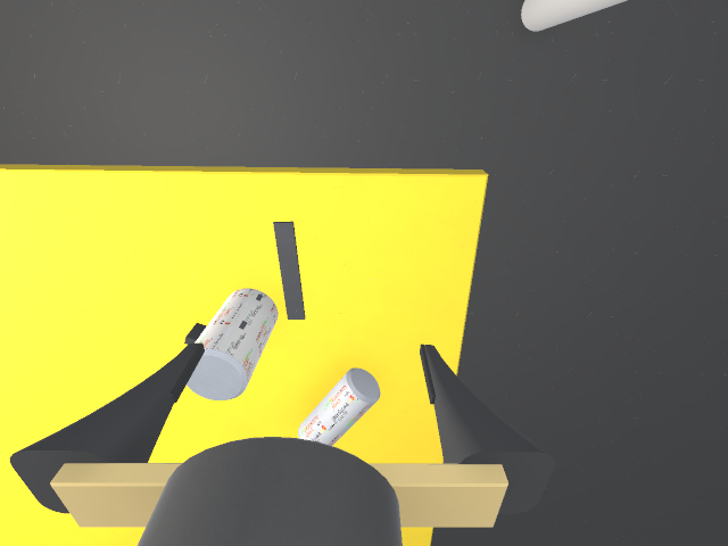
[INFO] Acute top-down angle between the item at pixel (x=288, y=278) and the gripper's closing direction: 87 deg
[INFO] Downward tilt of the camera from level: 63 deg
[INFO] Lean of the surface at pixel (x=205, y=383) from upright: 90 deg
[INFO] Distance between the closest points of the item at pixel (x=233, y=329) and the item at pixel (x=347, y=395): 11.0 cm
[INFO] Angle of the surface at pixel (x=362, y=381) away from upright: 0 deg
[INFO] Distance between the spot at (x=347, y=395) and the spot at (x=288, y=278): 16.4 cm
